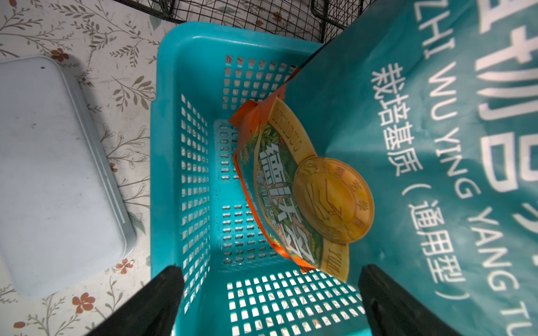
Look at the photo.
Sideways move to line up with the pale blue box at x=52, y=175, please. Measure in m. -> 0.200 m left
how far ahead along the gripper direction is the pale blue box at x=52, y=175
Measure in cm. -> 9.0 cm
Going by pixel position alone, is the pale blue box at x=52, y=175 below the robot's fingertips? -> no
